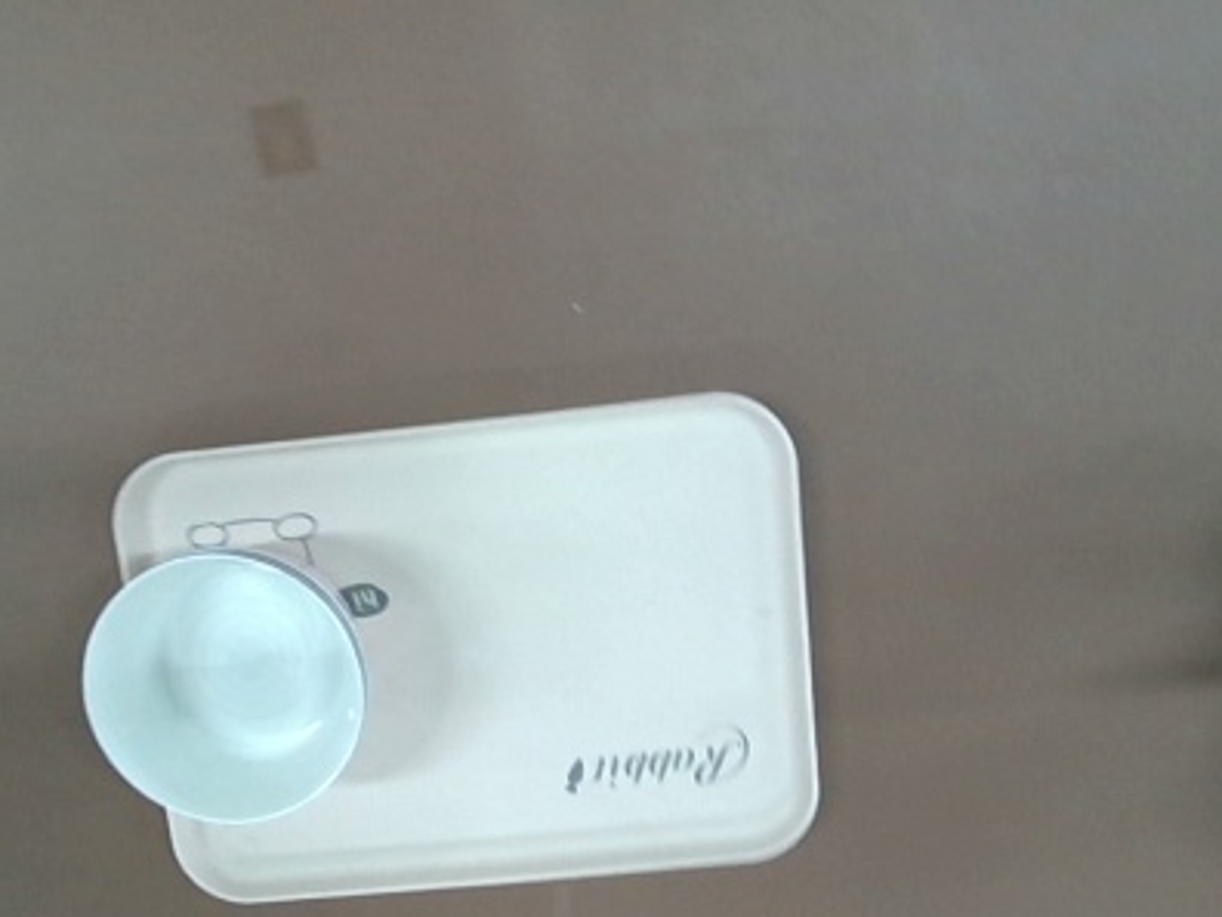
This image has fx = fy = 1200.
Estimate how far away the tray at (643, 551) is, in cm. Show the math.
True span ≈ 22.3 cm
Edges: (447, 424), (493, 885)
Span in pixels = √((493 - 447)² + (885 - 424)²) = 463 px
Depth = focal length · true span / span in pixels = 1200 · 22.3 / 463 = 57.8 cm
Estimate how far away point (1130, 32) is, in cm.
49.0
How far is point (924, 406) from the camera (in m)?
0.524
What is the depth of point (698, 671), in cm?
55.0
